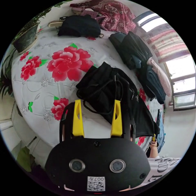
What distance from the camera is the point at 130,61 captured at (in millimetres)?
274

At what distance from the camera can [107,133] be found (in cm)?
21.4

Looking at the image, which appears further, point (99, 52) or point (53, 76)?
point (99, 52)

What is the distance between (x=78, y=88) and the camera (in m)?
0.179

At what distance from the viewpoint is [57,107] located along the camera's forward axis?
15.0 centimetres

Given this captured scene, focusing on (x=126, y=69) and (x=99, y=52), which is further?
(x=126, y=69)

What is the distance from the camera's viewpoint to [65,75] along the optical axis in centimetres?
16.9

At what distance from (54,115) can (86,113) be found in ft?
0.343

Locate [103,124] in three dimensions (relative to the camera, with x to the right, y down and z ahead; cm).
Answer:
(1.8, 9.8, 21.1)

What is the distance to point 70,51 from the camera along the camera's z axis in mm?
179

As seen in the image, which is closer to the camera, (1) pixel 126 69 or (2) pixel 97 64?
(2) pixel 97 64

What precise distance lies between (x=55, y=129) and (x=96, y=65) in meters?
0.287

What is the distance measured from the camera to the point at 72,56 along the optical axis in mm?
182

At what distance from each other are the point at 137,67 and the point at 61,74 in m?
0.419

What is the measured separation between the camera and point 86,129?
0.595ft

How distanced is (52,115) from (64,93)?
81 mm

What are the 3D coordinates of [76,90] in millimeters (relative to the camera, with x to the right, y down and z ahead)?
(-74, -29, 181)
